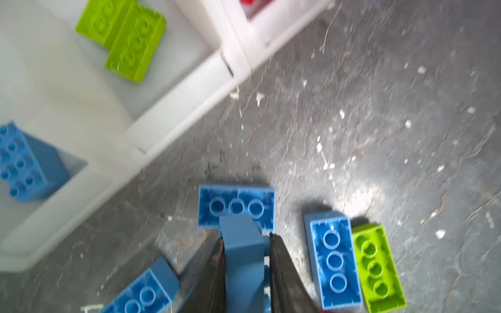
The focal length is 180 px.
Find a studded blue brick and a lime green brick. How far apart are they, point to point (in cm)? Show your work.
Studded blue brick: at (223, 200), depth ~ 14.7 cm
Lime green brick: at (143, 29), depth ~ 16.4 cm
Difference across the image ~ 16.3 cm
Depth difference = 16.4 - 14.7 = 1.7 cm
Total distance = sqrt(difference across the image**2 + depth difference**2) = sqrt(16.3**2 + 1.7**2) = 16.4 cm
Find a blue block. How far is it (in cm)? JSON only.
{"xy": [334, 270], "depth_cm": 14.1}
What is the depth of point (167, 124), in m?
0.136
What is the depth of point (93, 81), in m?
0.153
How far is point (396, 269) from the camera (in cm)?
16.0
